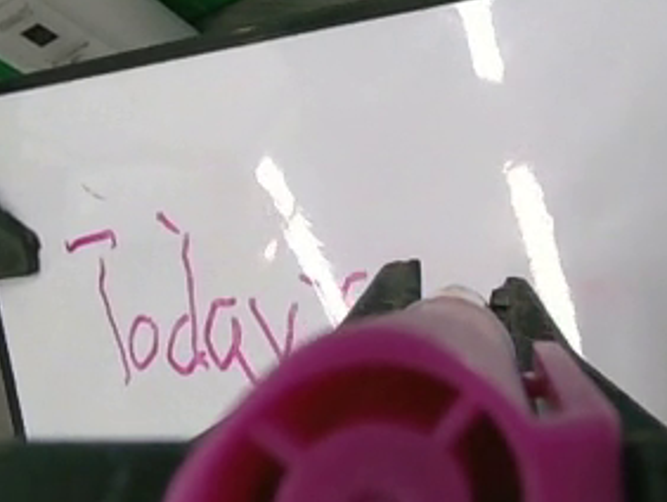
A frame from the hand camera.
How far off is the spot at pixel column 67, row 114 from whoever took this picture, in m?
0.321 meters.
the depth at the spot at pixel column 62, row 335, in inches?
13.6 inches.
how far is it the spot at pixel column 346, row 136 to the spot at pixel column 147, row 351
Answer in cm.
11.2 centimeters.
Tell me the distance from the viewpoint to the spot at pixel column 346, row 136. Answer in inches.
9.9 inches.
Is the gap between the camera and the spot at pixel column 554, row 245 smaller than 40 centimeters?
Yes.
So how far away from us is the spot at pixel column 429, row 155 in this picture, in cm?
23.6 centimeters.
